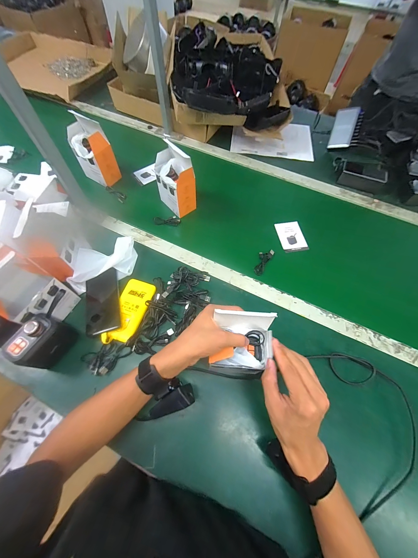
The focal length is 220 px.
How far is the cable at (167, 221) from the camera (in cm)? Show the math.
Endpoints: (153, 221), (181, 221)
True size ≈ 7.9 cm
Size in pixels = 181 − 153 = 28 px
Depth = focal length × true size ÷ size in pixels = 220 × 7.9 ÷ 28 = 62.1 cm
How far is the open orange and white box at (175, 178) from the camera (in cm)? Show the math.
Endpoints: (166, 138), (183, 217)
True size ≈ 21.8 cm
Size in pixels = √((183 − 166)² + (217 − 138)²) = 81 px
Depth = focal length × true size ÷ size in pixels = 220 × 21.8 ÷ 81 = 59.2 cm
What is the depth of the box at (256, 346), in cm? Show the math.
Endpoints: (209, 357), (272, 357)
True size ≈ 10.1 cm
Size in pixels = 272 − 209 = 63 px
Depth = focal length × true size ÷ size in pixels = 220 × 10.1 ÷ 63 = 35.3 cm
